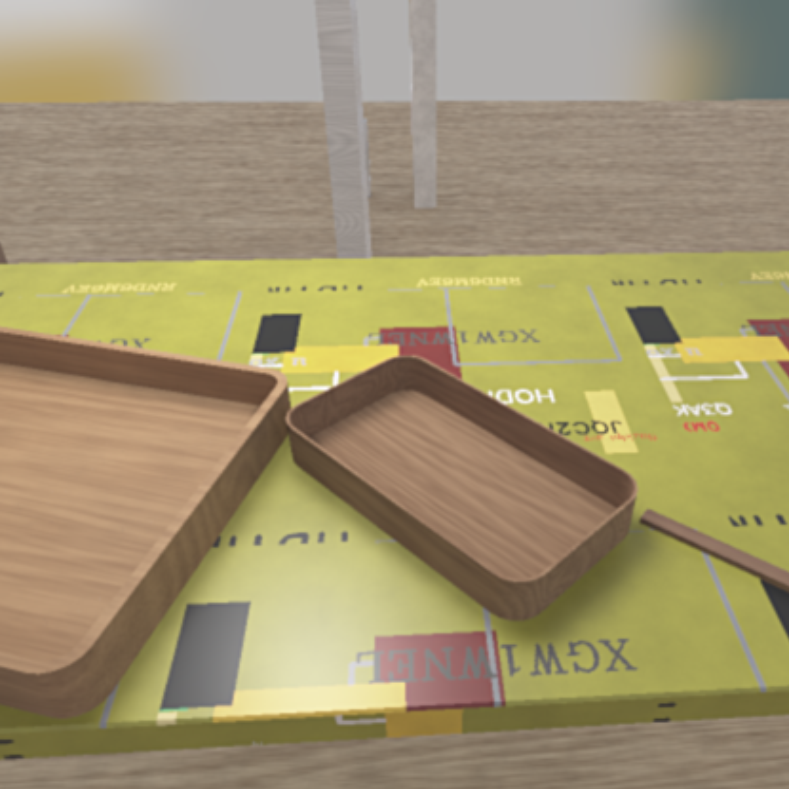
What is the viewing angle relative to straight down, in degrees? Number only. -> 55
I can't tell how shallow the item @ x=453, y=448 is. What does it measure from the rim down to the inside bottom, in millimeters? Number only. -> 35
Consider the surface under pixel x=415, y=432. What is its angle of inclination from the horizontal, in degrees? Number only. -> 0
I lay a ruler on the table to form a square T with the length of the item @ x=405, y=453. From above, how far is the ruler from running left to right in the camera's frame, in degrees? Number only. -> 41
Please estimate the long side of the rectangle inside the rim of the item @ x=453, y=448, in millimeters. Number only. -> 241
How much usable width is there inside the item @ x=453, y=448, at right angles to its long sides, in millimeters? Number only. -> 132
